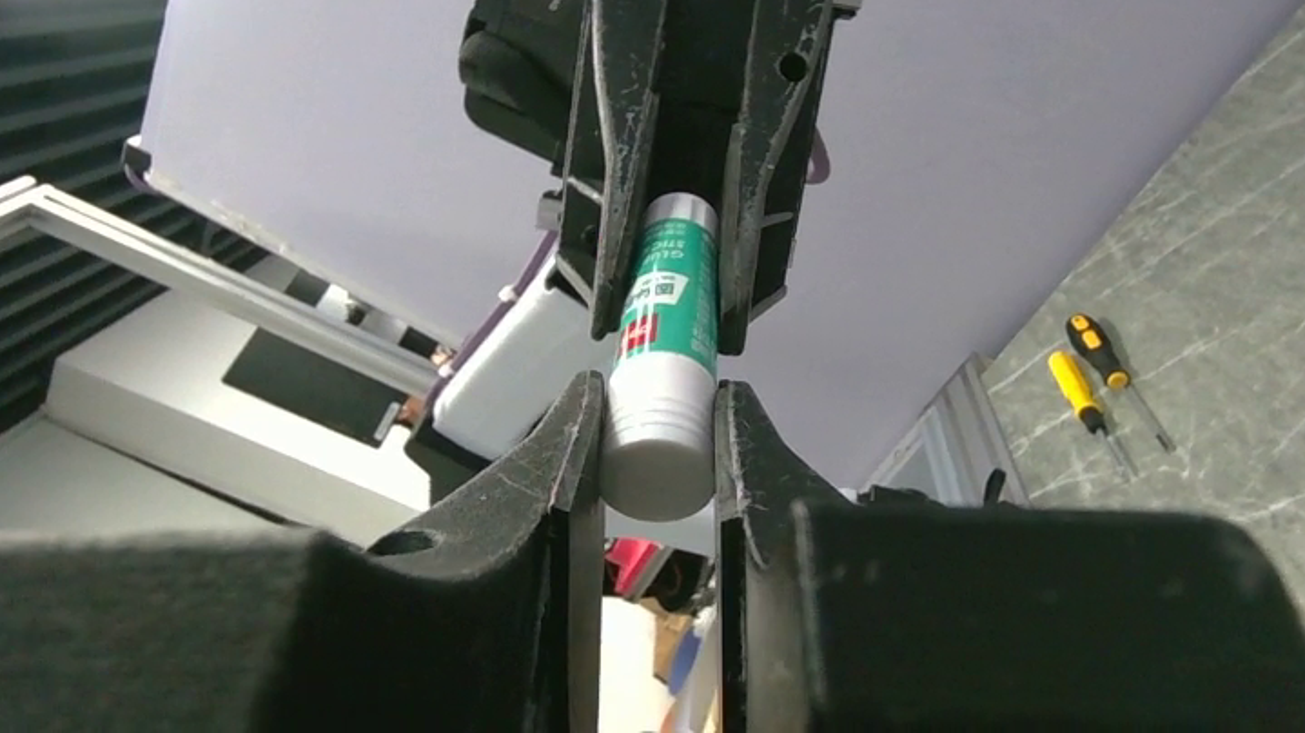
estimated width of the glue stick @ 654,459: 0.018 m
